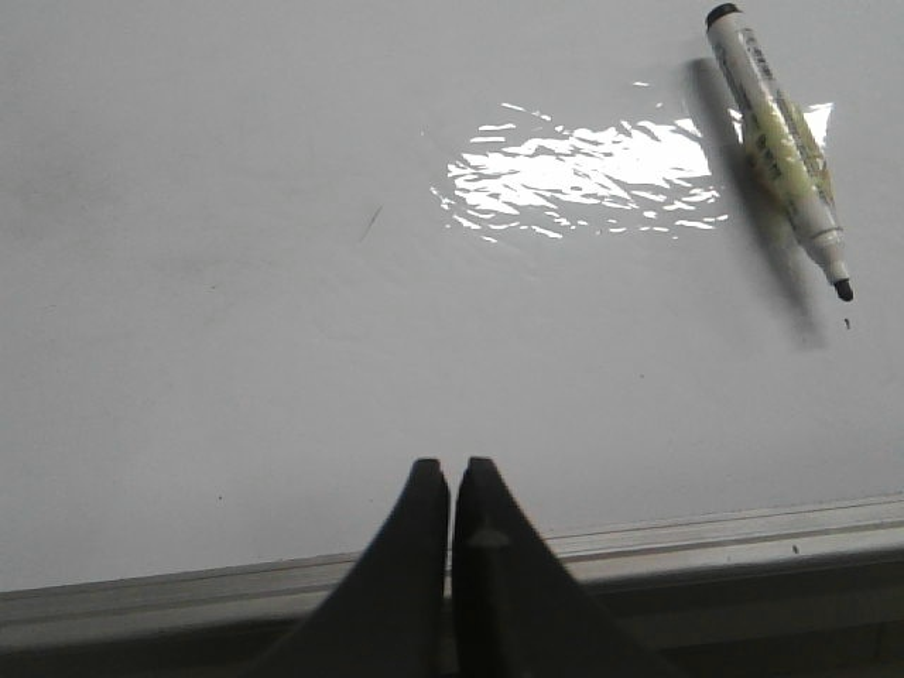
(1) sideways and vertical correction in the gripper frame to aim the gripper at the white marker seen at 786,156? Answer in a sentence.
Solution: Aligning the claw with the white marker seen at 786,156 in the gripper's frame takes 12.7 centimetres right and 3.4 centimetres up.
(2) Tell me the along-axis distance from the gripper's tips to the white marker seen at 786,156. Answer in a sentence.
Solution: Along the gripper's pointing direction, the white marker seen at 786,156 lies ahead of the fingertips by 16.6 centimetres.
